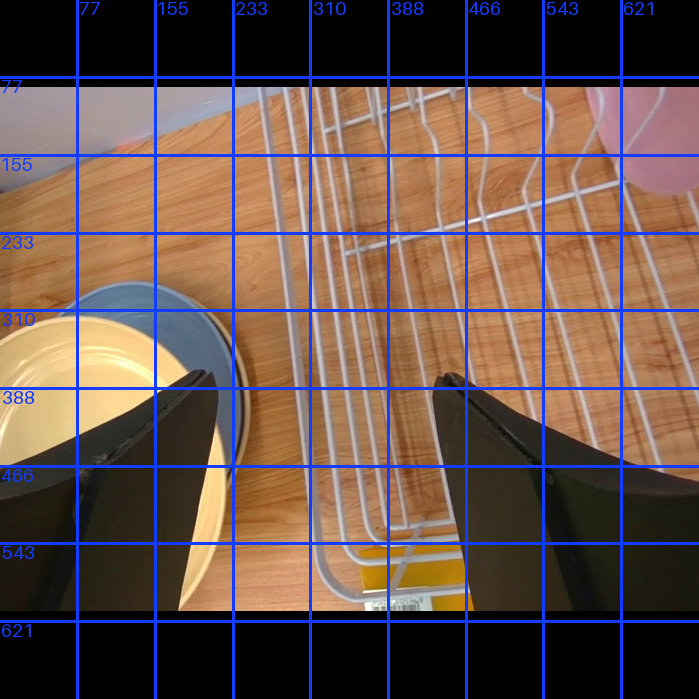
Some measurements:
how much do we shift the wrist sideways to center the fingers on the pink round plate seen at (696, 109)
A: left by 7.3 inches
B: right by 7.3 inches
B
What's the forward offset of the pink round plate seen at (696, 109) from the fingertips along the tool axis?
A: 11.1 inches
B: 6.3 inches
B
